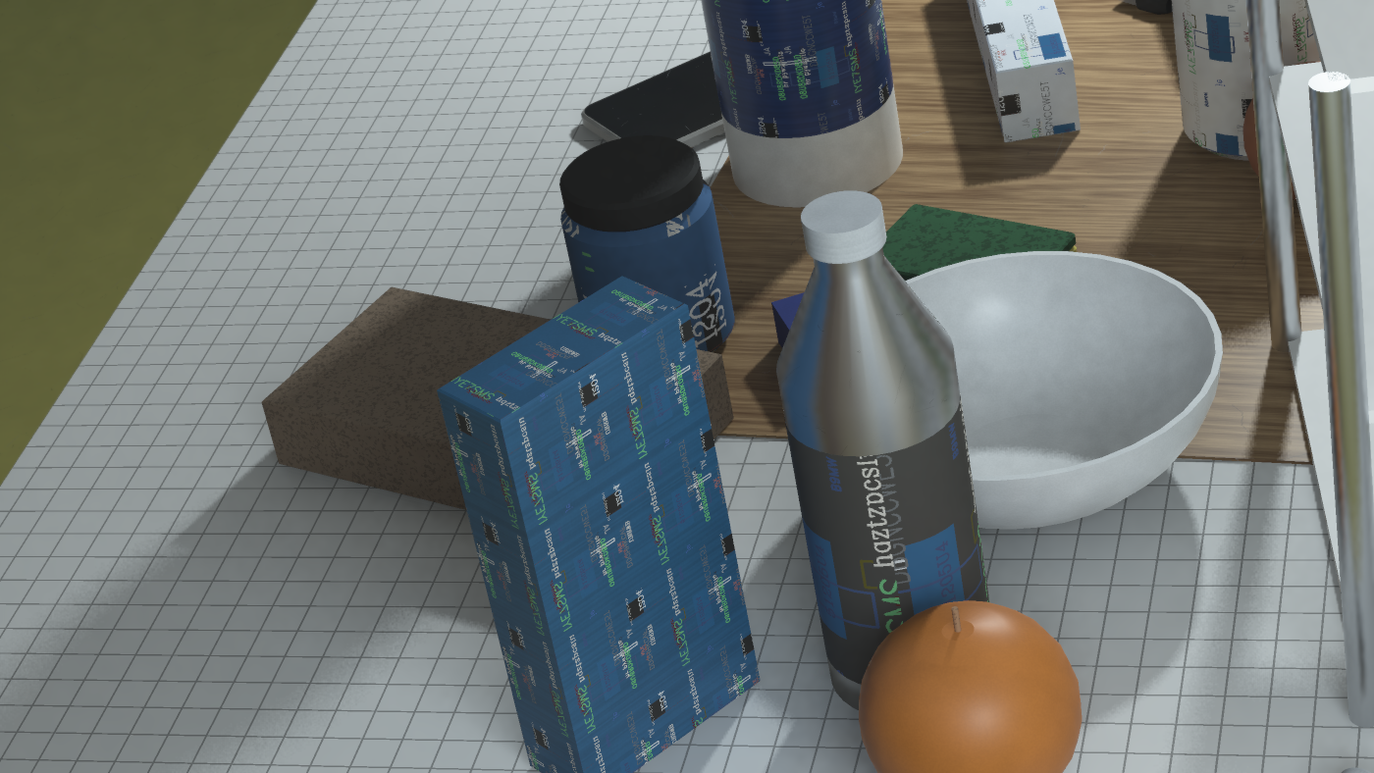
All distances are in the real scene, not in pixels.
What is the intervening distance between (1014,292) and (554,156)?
1.142ft

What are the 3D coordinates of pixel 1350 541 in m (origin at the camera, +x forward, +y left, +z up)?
(1.157, -0.241, -0.056)

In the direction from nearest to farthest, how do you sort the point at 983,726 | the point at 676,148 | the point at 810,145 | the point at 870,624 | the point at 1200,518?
the point at 983,726 < the point at 870,624 < the point at 1200,518 < the point at 676,148 < the point at 810,145

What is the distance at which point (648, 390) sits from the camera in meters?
1.190

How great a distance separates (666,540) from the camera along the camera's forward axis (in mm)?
1223

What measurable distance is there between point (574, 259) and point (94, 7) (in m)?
2.369

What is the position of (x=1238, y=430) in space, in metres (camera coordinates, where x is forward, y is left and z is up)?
(1.377, -0.238, -0.019)

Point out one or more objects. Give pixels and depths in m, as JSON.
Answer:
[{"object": "jar", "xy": [648, 228], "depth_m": 1.445}, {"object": "bowl", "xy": [1072, 378], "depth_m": 1.412}]

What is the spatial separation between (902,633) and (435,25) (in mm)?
755

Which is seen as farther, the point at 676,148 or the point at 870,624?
the point at 676,148

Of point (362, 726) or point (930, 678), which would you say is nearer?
point (930, 678)

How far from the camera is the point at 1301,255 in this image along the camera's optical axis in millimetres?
1484

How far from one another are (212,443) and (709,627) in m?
0.347

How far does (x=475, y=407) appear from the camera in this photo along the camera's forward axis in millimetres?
1154

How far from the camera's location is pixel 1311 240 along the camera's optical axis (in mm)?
1232

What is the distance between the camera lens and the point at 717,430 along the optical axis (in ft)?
4.714

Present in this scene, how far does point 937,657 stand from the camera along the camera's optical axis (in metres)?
1.164

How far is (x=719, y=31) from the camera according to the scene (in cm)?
156.1
